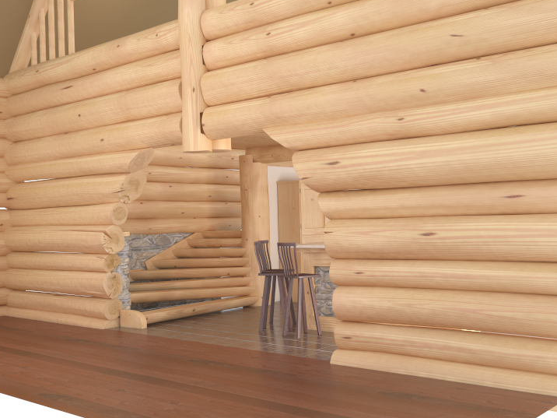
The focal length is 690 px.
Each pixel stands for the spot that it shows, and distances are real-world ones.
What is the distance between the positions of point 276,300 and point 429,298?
7.05 meters

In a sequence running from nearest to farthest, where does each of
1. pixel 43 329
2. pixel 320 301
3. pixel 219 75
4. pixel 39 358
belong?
pixel 39 358, pixel 219 75, pixel 320 301, pixel 43 329

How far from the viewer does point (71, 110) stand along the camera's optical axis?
11.3m

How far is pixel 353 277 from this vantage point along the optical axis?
766 centimetres

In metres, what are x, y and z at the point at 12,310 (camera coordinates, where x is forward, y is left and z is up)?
(12.64, 4.89, -1.87)

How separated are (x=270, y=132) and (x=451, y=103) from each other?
2418mm

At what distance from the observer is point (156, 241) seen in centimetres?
1325

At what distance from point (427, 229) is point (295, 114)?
7.29 ft

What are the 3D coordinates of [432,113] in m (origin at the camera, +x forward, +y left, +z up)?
(7.06, -1.57, 0.98)

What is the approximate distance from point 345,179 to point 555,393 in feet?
10.0

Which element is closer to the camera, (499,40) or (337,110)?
(499,40)

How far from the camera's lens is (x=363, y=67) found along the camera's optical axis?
7619 mm

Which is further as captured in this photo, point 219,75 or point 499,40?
point 219,75

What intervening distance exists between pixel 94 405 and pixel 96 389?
63 cm

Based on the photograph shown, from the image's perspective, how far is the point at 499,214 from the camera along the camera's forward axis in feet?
22.1

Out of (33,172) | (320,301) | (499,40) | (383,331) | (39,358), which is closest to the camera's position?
(499,40)

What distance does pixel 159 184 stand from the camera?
522 inches

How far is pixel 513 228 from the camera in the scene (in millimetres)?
6446

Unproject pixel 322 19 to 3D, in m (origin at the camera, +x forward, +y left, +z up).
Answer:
(8.02, -0.51, 2.18)

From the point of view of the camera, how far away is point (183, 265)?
1317 centimetres

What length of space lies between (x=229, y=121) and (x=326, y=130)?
156 cm

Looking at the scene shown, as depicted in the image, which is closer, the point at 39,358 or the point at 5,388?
the point at 5,388

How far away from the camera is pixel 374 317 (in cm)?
749
